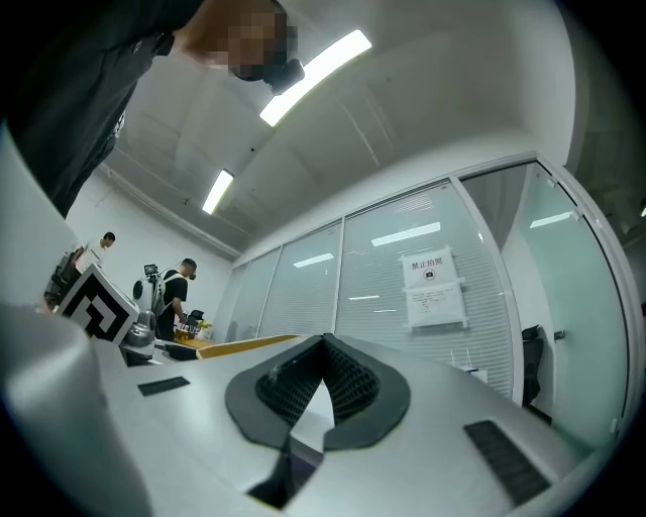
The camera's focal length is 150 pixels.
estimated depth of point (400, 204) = 1.19m
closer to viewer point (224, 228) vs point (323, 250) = point (323, 250)
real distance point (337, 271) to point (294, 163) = 2.05m
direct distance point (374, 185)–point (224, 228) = 3.62m
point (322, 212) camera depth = 1.91m
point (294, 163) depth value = 2.26m
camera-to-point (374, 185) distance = 1.53m
